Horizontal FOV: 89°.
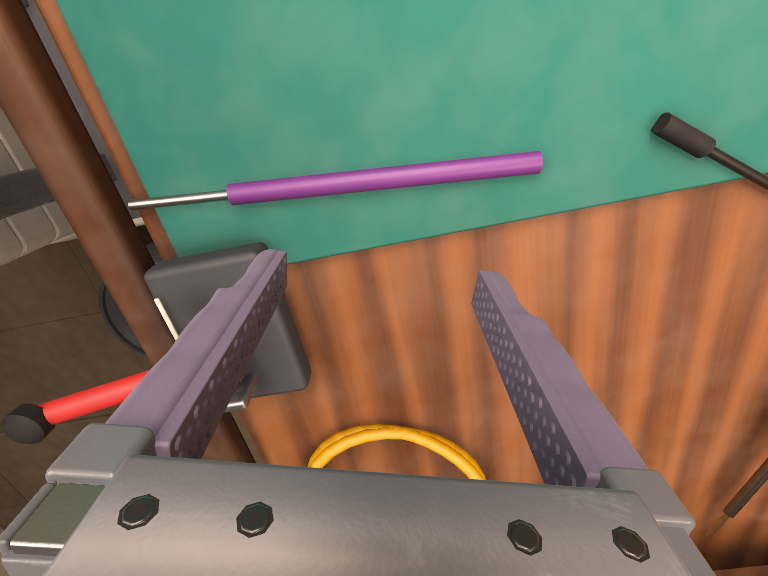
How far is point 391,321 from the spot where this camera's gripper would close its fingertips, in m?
0.172

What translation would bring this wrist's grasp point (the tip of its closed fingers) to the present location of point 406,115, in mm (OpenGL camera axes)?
(16, 110, -89)

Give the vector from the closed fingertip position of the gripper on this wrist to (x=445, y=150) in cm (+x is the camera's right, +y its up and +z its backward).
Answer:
(4.3, 9.0, -9.9)

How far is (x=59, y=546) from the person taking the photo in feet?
0.178

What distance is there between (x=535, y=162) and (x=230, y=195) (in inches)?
8.38

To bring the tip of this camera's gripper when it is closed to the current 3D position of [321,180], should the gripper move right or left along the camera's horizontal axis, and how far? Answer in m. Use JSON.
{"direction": "left", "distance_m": 0.043}

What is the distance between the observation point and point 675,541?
0.067 metres

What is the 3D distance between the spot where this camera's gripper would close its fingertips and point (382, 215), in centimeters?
13.0

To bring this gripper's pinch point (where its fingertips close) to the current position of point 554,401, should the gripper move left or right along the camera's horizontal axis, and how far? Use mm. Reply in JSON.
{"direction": "right", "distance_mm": 43}

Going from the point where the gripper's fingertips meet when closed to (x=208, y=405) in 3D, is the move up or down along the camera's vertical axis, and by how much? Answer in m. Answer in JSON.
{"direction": "down", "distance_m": 0.031}

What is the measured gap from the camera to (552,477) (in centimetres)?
8.9

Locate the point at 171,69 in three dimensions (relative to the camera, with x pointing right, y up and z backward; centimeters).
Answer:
(-13.4, 13.8, -24.6)

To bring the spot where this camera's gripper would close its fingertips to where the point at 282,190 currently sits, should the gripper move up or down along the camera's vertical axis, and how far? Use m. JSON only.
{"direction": "up", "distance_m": 0.064}

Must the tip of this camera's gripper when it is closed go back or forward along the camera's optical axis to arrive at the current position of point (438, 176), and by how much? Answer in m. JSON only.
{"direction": "forward", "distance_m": 0.101}

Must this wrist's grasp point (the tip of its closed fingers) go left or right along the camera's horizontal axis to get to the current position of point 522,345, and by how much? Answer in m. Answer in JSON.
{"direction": "right", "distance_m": 0.042}

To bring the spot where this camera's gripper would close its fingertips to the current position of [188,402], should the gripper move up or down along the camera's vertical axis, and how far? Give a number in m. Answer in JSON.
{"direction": "down", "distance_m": 0.029}

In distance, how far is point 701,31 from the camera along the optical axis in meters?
0.236

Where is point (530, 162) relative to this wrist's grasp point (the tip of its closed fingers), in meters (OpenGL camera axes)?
(0.101, 0.081, -0.097)
